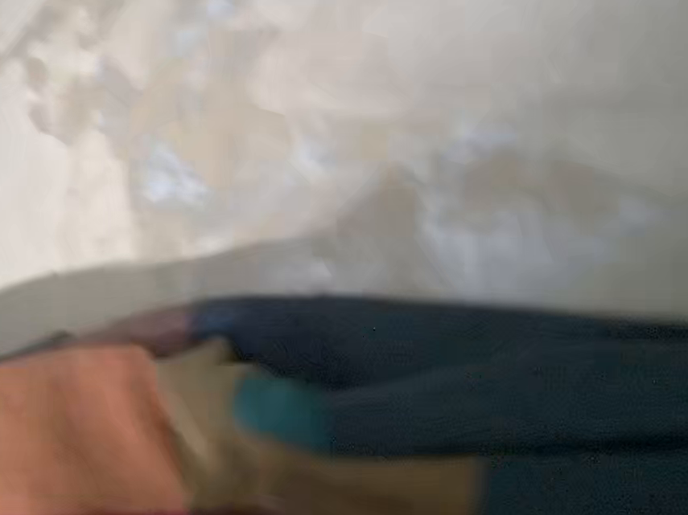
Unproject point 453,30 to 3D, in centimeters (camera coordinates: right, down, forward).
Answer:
(1.7, -3.5, 9.6)

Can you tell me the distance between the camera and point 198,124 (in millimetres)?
122

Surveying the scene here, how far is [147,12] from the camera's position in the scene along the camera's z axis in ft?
0.43

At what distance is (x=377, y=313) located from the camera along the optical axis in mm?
99

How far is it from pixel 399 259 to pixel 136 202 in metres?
0.07

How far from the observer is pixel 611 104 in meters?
0.09

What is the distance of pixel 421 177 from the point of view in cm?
9.8

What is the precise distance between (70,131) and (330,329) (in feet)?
0.32

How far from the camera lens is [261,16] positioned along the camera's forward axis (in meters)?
0.12

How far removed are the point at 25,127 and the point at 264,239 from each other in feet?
0.33

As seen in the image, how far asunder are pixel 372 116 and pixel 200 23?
0.166 feet

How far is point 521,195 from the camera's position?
0.298ft

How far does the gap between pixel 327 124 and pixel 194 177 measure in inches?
1.38

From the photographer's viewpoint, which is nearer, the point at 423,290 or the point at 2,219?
the point at 423,290

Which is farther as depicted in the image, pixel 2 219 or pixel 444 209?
pixel 2 219

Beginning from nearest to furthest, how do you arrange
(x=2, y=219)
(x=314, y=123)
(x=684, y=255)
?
(x=684, y=255)
(x=314, y=123)
(x=2, y=219)

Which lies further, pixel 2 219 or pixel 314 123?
pixel 2 219

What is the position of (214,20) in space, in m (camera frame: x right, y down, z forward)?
(-0.030, -0.050, 0.121)

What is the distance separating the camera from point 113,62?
137mm

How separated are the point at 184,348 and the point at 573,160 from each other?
7.6cm

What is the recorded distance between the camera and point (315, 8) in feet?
0.36

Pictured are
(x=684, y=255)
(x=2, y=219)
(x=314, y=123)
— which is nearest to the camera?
(x=684, y=255)

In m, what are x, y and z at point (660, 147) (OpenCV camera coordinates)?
(0.040, -0.014, 0.084)
